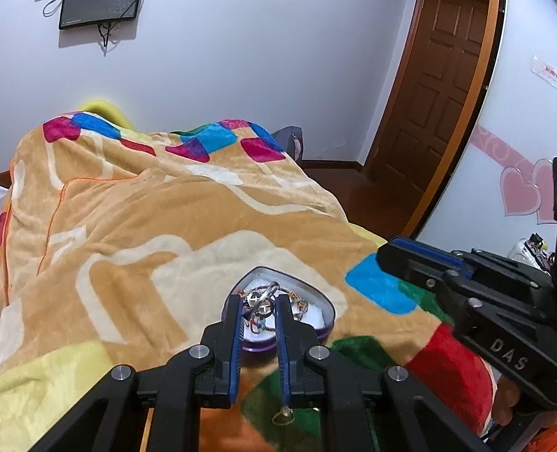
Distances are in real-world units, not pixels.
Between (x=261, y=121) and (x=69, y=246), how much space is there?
1460 millimetres

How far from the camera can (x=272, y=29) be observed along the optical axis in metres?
1.158

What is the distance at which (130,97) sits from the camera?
1038 millimetres

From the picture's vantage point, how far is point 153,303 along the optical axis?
214 millimetres

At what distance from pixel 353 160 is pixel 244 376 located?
7.489 feet

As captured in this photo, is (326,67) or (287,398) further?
(326,67)

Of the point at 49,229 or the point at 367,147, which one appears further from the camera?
the point at 367,147

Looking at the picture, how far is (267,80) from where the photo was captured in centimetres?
137.0

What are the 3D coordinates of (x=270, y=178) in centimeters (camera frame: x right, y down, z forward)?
(-2.0, -12.2, 64.9)

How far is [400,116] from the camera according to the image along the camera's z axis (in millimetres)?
1759

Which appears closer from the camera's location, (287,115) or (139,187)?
(139,187)

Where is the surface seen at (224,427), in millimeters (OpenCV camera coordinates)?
(-34, 135, 131)

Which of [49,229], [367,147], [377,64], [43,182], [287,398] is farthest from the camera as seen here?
[367,147]

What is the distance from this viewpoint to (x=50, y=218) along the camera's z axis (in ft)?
1.034

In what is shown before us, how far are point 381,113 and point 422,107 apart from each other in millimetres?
401

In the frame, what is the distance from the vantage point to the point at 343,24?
129.4 cm

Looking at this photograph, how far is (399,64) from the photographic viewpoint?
161.3 cm

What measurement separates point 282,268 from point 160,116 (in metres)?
1.281

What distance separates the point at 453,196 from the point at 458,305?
1187 millimetres

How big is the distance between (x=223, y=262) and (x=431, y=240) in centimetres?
119.1

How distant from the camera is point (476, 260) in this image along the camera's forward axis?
0.437ft

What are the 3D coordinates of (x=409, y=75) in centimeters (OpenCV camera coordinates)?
(104.0, -118.1, 156.7)

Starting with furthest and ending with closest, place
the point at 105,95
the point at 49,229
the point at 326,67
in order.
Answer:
the point at 326,67, the point at 105,95, the point at 49,229
